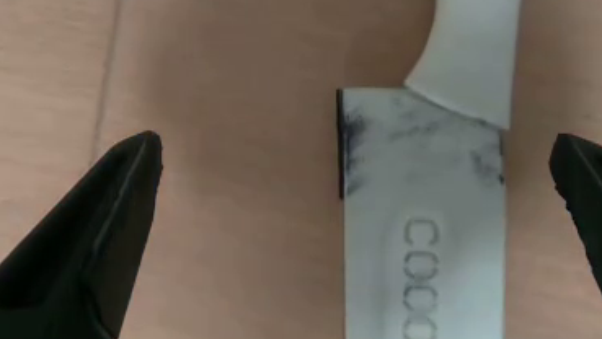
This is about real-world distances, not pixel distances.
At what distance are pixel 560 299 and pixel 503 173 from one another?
4.1 centimetres

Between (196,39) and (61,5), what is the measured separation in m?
0.046

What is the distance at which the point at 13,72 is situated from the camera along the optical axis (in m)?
0.175

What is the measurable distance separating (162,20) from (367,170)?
81 millimetres

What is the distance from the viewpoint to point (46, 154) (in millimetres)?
172

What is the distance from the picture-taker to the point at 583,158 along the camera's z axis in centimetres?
11.2

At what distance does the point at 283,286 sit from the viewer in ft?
0.540

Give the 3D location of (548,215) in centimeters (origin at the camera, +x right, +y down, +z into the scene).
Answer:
(7.5, 1.4, 15.9)

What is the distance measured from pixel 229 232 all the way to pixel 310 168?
32 millimetres

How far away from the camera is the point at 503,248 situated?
15.8 centimetres

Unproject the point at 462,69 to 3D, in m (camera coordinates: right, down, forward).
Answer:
(0.047, -0.029, 0.152)

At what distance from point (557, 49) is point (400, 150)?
59 millimetres

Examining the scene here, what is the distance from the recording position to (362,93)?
15.8 cm

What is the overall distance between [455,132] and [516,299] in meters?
0.054

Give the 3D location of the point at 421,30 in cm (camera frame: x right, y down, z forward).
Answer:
(3.8, -4.4, 16.4)

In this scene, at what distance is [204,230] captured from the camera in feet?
0.549

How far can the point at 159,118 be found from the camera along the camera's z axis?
17.0 cm

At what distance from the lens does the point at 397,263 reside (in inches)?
6.11
